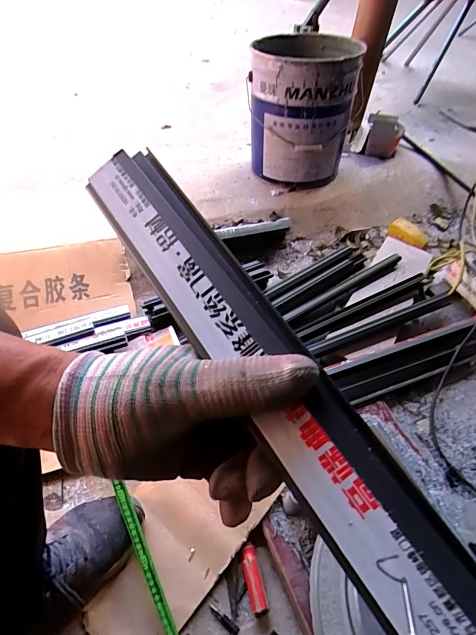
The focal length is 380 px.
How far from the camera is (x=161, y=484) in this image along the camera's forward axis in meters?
0.632

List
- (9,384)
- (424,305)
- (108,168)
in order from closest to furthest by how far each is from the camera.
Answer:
(9,384)
(108,168)
(424,305)

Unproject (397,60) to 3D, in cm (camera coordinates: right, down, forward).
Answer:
(76.7, -123.6, 181.8)

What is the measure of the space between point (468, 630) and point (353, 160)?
1.232 m

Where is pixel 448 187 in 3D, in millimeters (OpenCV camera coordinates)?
(639, -396, 1151)

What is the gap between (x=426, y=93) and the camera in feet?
5.259

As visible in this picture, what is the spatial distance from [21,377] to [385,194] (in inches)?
44.53

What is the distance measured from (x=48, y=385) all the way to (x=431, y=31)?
7.348ft

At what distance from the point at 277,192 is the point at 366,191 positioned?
0.872ft

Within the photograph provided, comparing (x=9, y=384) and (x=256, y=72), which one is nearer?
(x=9, y=384)

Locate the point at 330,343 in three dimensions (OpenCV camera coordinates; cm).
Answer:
(19.8, 5.5, 81.4)

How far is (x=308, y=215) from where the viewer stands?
3.389 ft

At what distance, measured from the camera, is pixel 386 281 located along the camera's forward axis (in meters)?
0.938

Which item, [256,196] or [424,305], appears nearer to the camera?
[424,305]

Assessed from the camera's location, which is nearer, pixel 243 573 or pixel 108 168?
pixel 108 168

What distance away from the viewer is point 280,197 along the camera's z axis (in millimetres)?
1057

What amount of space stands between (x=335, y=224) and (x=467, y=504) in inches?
28.43

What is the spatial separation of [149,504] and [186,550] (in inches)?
3.55

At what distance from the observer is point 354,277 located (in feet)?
3.108

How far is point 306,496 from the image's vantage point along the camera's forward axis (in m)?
0.173

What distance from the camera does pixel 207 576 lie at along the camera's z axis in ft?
1.851

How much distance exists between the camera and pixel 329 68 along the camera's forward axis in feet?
2.848

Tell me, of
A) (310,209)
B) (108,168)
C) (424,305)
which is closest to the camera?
(108,168)
